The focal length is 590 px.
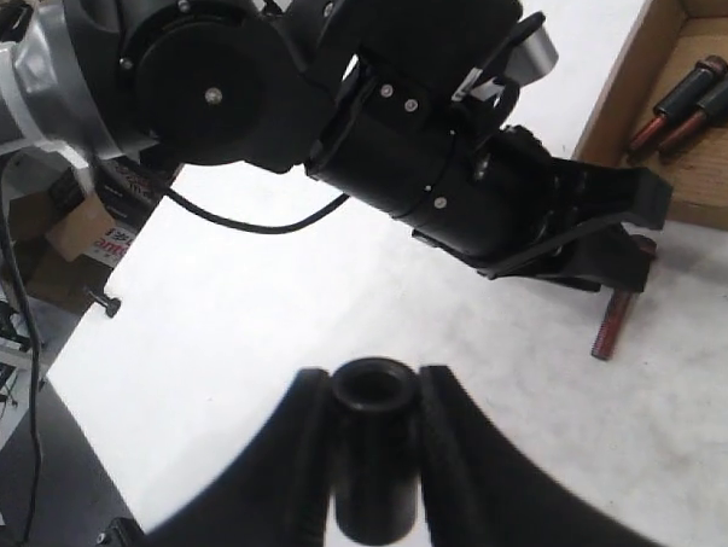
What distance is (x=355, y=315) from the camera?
1.521ft

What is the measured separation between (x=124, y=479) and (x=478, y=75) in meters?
0.483

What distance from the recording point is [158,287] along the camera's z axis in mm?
654

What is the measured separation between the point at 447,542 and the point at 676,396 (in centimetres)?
26.4

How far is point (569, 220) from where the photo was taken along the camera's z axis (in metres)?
0.259

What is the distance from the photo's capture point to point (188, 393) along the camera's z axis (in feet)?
1.791

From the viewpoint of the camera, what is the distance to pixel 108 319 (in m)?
0.692

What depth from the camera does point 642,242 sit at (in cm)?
34.4

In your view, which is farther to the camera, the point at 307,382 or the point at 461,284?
the point at 461,284

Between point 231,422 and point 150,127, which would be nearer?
point 150,127

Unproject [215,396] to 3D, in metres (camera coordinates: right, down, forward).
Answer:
(-0.129, 0.107, 0.522)

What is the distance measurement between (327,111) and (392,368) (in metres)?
0.151

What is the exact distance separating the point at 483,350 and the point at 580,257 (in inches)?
4.58

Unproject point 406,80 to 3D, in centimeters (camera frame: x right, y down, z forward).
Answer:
(1.7, -7.8, 23.7)

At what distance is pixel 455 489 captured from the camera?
82 millimetres

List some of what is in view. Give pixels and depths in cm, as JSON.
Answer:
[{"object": "short black sleeve", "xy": [374, 447], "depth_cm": 10.8}]

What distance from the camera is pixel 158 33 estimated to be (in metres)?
0.215
